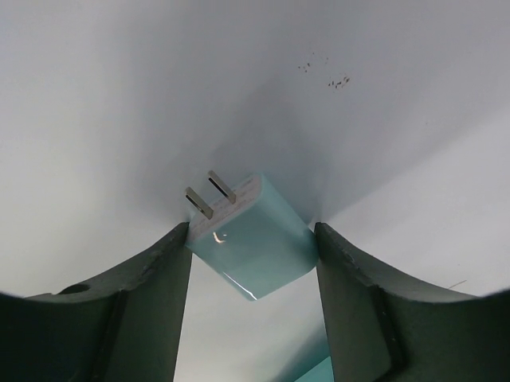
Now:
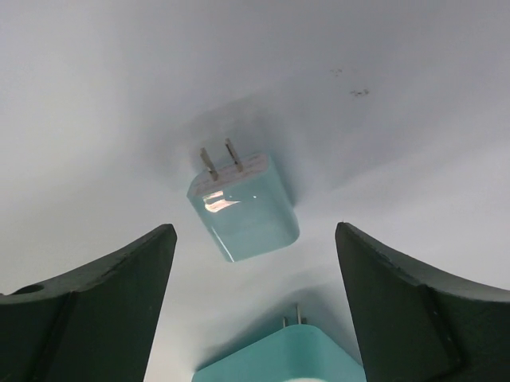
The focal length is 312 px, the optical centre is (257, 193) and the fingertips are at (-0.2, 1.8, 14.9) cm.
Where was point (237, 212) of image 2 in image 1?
[240, 248]
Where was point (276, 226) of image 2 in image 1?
[288, 254]
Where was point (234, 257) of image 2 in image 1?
[255, 294]
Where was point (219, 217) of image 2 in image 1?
[223, 257]
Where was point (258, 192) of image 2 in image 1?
[256, 221]
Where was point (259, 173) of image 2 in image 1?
[252, 200]
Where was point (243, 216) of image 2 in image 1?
[248, 250]
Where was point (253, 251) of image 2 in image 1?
[272, 285]
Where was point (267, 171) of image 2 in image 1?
[260, 197]
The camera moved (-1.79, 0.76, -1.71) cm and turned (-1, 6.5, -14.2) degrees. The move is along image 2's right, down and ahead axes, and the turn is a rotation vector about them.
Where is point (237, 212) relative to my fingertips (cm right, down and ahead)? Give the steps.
Match in image 1: (240, 248)
Lens distortion: small
Without the rotation = (240, 248) rotated by (1, -6.5, 14.2) degrees = (192, 233)
Disparity in x = 192 - 237 = -45 px
Pixels from centre = 192 - 257 = -65 px
Depth = (focal length · move right - pixels from centre · move ahead) / disparity = (312 · (-1.79) - (-65) · (-1.71)) / (-45) = (-558.48 - 111.15) / (-45) = -669.63 / (-45) = 14.9 cm
Right of the camera = (x - centre x) · depth / focal length = (237 - 257) · 14.9 / 312 = -1.0 cm
Down from the camera = (y - centre y) · depth / focal length = (212 - 193) · 14.9 / 312 = 0.9 cm
From the fingertips = (right, down, depth) - fingertips = (-1.0, 0.9, 14.9) - (-0.2, 1.8, 14.9) = (-0.8, -0.9, 0.0) cm
Between the fingers? maybe
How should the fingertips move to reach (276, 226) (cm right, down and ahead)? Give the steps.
Match in image 1: (288, 254)
Lens distortion: small
Without the rotation = (288, 254) rotated by (1, -6.5, 14.2) degrees = (238, 250)
Disparity in x = 238 - 276 = -38 px
Pixels from centre = 238 - 257 = -19 px
Depth = (focal length · move right - pixels from centre · move ahead) / disparity = (312 · (-1.79) - (-19) · (-1.71)) / (-38) = (-558.48 - 32.49) / (-38) = -590.97 / (-38) = 15.6 cm
Right of the camera = (x - centre x) · depth / focal length = (276 - 257) · 15.6 / 312 = 0.9 cm
Down from the camera = (y - centre y) · depth / focal length = (226 - 193) · 15.6 / 312 = 1.6 cm
From the fingertips = (right, down, depth) - fingertips = (0.9, 1.6, 15.6) - (-0.2, 1.8, 14.9) = (1.1, -0.2, 0.7) cm
Between the fingers? yes
